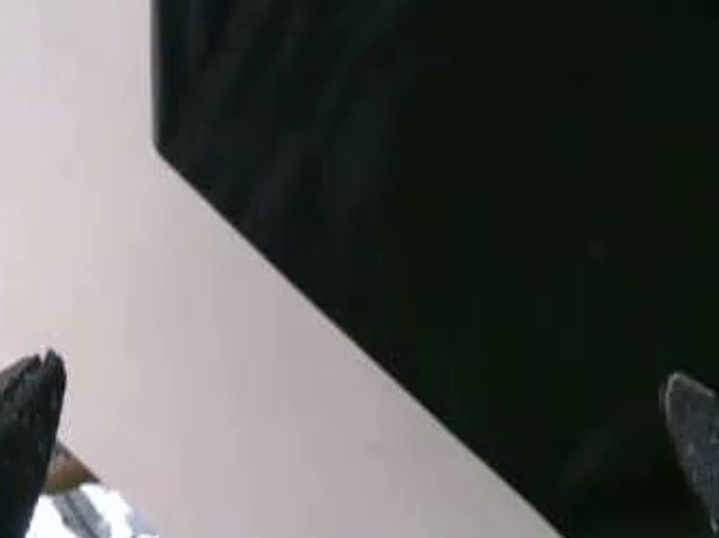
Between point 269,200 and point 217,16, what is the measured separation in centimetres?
6.8

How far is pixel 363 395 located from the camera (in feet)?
1.609

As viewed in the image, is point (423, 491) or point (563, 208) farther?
point (423, 491)

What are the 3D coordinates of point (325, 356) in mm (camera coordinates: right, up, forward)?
(-25, -47, 489)

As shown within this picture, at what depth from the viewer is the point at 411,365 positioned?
0.355 metres

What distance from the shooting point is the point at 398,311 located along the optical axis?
1.141ft

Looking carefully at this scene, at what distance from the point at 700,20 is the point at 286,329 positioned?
28.8cm

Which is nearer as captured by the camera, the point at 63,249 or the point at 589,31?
the point at 589,31

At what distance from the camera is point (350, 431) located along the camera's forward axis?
511 millimetres

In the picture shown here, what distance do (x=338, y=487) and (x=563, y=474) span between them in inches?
8.91

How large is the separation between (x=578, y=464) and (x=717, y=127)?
0.131 meters

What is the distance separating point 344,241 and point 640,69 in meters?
0.136

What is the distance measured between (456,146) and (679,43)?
8.9 centimetres

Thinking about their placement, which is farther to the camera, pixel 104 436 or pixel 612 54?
pixel 104 436

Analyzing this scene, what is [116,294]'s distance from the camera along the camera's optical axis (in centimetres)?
54.3

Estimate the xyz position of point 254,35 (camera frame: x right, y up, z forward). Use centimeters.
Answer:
(-4.9, 8.0, 32.7)

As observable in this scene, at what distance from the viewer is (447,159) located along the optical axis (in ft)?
1.066

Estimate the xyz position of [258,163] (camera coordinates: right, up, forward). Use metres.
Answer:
(-0.050, 0.038, 0.340)

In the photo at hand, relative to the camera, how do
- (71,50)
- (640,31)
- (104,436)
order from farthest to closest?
(104,436), (71,50), (640,31)

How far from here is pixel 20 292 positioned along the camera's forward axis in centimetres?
59.1

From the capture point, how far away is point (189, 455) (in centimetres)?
60.1

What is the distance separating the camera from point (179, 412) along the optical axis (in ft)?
1.899

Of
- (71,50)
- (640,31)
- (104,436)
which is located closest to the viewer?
(640,31)
